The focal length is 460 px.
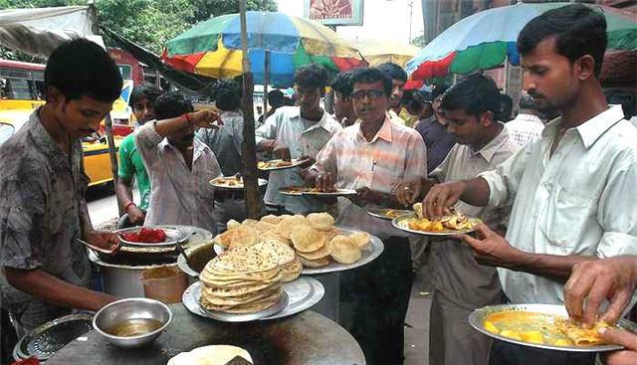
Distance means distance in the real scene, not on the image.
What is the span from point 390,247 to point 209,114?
5.86 ft

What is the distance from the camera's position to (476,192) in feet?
9.04

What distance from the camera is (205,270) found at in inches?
79.8

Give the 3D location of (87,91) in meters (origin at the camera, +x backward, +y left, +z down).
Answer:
(-2.23, 1.13, -0.44)

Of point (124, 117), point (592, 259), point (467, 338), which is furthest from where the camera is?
point (124, 117)

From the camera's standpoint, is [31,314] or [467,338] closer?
[31,314]

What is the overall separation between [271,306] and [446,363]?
6.43 ft

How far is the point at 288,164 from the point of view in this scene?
4.57 metres

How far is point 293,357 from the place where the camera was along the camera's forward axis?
5.45 ft

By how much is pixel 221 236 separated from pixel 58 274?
84 centimetres

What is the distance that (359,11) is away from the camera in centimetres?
1210

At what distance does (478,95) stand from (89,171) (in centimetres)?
985

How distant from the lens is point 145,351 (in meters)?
1.73

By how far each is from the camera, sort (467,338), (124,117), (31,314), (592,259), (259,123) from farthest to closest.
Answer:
1. (124,117)
2. (259,123)
3. (467,338)
4. (31,314)
5. (592,259)

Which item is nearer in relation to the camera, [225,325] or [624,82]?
[225,325]

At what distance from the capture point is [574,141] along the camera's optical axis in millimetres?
2123

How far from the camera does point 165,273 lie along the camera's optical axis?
2.34 m

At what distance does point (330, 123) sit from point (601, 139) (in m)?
3.43

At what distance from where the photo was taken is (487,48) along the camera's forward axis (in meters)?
6.55

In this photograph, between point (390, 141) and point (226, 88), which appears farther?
point (226, 88)

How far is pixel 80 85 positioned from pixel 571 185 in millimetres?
2346

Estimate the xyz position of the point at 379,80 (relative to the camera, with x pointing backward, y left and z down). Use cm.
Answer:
(-382, -51, -86)

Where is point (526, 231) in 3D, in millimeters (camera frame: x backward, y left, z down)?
(-2285, -1036, 243)
